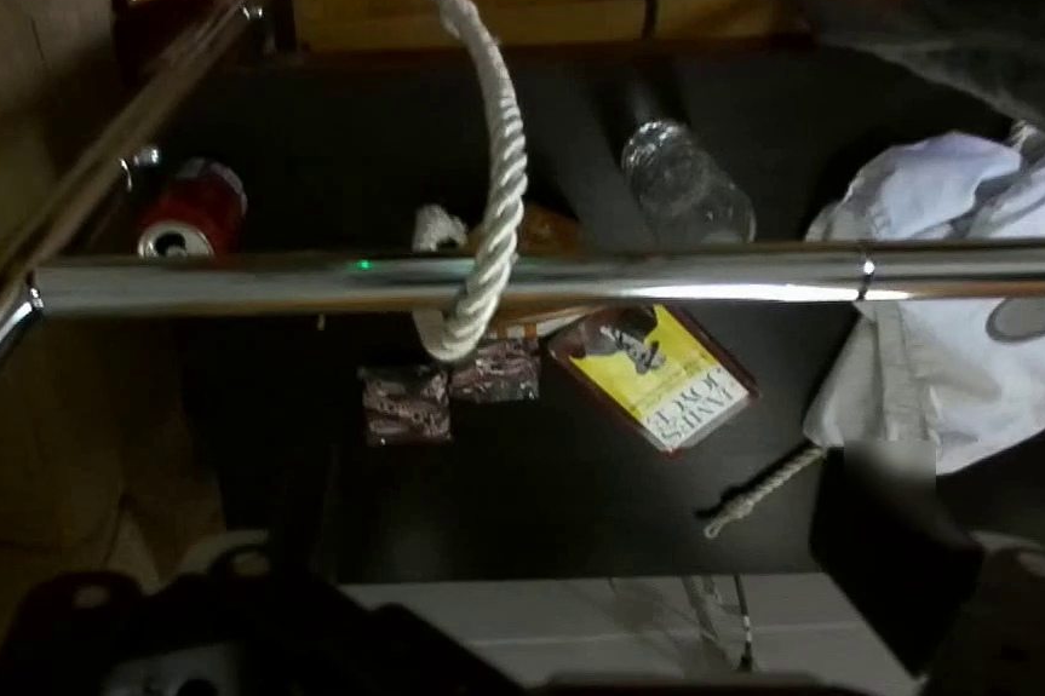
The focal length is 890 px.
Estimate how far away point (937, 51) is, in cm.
52.9
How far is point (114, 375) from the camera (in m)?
0.972
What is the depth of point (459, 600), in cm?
147.6
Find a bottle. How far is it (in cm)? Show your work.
Location: (694, 201)
Endpoints: (648, 222), (717, 163)
Apparent span = sqrt((717 - 648)^2 + (222 - 163)^2) = 91 px
Real span: about 6.6 cm
Distance = focal length * real span / apparent span = 890 * 6.6 / 91 = 64.5 cm
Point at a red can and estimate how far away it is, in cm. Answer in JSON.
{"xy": [193, 223], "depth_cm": 63.3}
